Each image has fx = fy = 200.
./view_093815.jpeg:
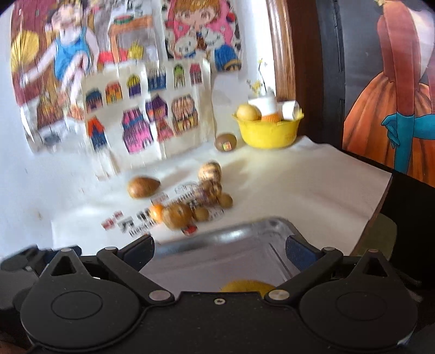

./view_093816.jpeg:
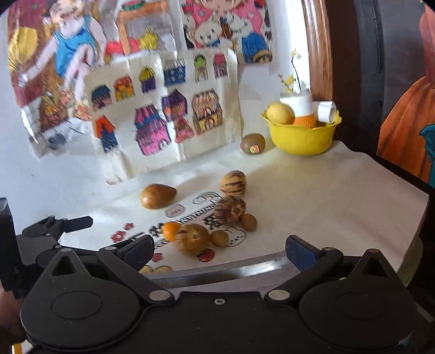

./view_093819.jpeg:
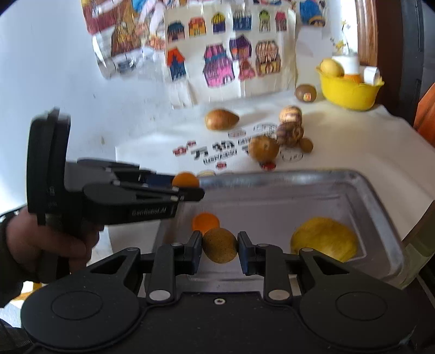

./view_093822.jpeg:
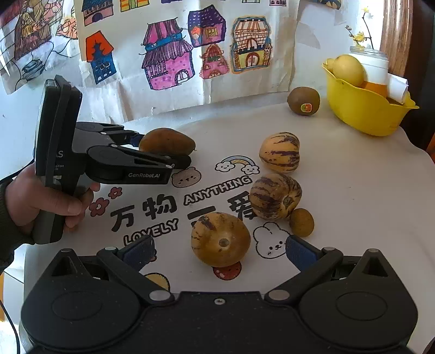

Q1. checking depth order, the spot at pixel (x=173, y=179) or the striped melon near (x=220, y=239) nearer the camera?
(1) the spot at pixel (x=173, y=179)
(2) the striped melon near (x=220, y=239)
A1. 2

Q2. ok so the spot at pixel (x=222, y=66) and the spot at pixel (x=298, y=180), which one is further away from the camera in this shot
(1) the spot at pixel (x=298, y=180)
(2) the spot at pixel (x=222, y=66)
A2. 2

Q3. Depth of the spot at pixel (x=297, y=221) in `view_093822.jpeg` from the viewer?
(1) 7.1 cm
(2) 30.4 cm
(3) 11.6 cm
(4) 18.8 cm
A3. 4

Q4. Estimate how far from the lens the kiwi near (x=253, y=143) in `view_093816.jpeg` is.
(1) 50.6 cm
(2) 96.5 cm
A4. 1

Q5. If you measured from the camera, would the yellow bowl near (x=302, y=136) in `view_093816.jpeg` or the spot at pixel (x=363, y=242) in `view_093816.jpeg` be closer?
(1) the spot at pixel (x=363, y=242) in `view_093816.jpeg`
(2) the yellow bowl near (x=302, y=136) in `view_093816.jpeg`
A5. 1

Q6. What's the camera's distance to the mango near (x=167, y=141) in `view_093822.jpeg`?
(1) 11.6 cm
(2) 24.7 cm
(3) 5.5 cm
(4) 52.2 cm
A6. 2

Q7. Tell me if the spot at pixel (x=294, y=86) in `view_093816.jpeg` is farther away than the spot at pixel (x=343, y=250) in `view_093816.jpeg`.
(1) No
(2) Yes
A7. 2

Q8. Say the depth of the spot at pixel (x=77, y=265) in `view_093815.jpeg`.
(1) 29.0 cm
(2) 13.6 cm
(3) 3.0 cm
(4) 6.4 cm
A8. 4

